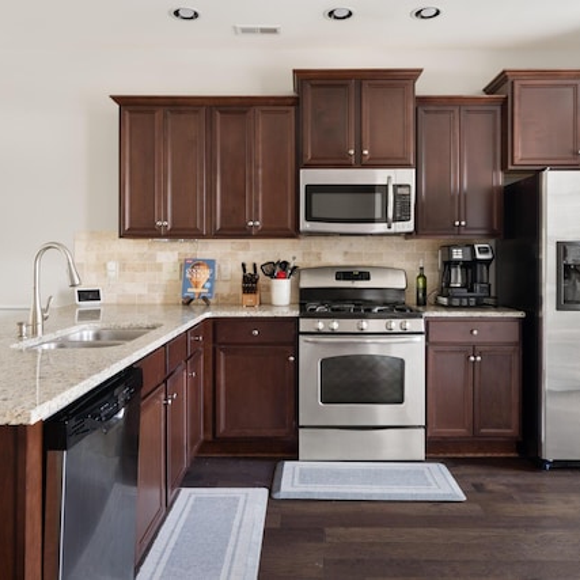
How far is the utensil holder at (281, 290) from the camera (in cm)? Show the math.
Edge pixels: (280, 278), (280, 306)
True size ≈ 19.0 cm
Size in pixels = 306 − 278 = 28 px
Focal length ≈ 550 px
Distance = focal length × true size ÷ size in pixels = 550 × 19.0 ÷ 28 = 373.2 cm
